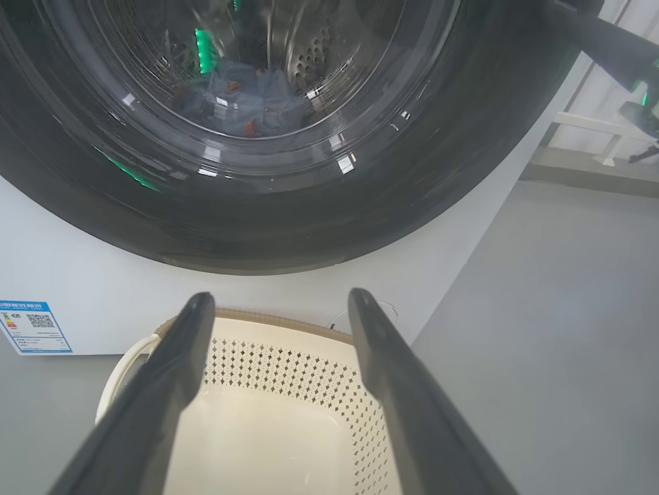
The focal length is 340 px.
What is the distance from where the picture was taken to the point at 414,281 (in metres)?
0.459

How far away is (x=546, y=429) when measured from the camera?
1.737ft

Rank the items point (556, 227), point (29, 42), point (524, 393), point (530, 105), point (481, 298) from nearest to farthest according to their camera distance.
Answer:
point (29, 42)
point (530, 105)
point (524, 393)
point (481, 298)
point (556, 227)

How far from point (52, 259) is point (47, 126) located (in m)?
0.159

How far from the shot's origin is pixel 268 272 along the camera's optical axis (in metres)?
0.342

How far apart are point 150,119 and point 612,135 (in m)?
1.673

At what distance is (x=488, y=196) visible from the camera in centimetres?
39.3

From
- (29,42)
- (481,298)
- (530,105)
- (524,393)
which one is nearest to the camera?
(29,42)

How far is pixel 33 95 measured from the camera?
212 mm

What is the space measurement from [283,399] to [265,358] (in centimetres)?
7.4

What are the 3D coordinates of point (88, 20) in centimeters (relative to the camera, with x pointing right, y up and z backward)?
(-18.3, 17.3, -22.4)

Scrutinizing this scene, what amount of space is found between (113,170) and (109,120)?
0.137ft

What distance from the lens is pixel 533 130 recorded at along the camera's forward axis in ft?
1.143

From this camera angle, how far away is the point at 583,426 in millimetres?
549

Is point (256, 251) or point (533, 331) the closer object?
point (256, 251)

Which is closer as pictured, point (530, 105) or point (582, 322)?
point (530, 105)

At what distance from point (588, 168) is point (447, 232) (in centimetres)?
126.0

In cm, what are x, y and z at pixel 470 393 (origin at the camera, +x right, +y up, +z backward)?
(21.8, -22.9, -55.2)

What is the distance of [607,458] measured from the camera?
51.3cm

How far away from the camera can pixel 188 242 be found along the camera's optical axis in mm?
302

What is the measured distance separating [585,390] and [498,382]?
6.42 inches

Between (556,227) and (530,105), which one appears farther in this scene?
(556,227)

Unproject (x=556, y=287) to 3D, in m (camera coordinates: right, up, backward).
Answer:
(0.530, -0.093, -0.843)
